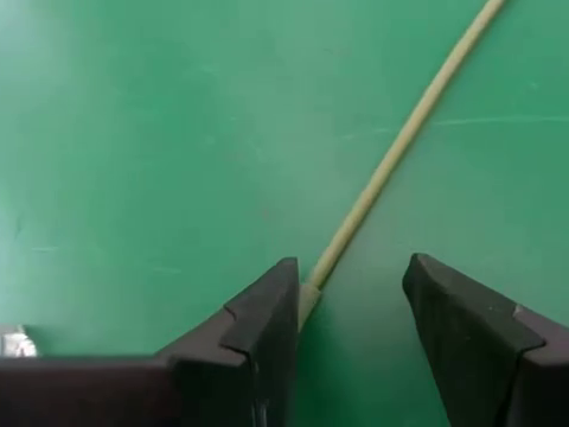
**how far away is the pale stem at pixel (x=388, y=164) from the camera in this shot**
11.5 cm

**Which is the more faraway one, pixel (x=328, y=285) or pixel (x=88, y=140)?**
pixel (x=88, y=140)

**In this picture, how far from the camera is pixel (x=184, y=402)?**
3.7 cm

